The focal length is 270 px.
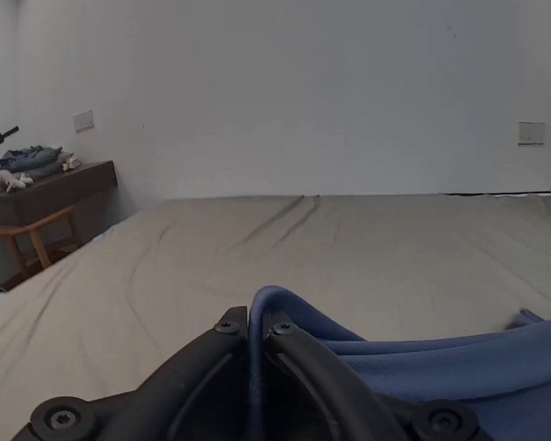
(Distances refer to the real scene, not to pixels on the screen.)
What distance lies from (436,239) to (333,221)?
1.033 feet

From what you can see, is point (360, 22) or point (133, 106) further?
point (133, 106)

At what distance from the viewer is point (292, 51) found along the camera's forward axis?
853 millimetres

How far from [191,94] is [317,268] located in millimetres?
852

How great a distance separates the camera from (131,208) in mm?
1282

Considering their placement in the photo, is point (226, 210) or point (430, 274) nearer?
point (430, 274)

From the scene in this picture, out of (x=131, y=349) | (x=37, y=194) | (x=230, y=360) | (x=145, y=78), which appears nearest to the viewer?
(x=230, y=360)

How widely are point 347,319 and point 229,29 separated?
1.036 metres

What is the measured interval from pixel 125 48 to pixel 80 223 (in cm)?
112.0

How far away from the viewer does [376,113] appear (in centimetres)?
89.0

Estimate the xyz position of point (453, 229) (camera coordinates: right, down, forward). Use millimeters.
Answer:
(517, 37, 677)

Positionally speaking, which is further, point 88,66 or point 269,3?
point 88,66

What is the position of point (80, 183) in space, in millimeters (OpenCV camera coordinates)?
(-895, -154, 1015)

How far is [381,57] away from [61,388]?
4.060 feet

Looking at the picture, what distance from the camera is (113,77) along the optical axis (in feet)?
3.285

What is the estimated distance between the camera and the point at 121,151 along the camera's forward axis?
3.786ft

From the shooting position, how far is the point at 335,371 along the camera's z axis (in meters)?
0.070

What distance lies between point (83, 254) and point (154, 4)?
1072 mm

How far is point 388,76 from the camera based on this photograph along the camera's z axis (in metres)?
0.826

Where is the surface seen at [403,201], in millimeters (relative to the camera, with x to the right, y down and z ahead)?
(465, -60, 911)

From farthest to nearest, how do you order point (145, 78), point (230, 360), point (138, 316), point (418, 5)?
point (145, 78), point (418, 5), point (138, 316), point (230, 360)

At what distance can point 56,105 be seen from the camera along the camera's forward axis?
1.116 metres

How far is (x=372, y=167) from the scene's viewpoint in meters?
0.970
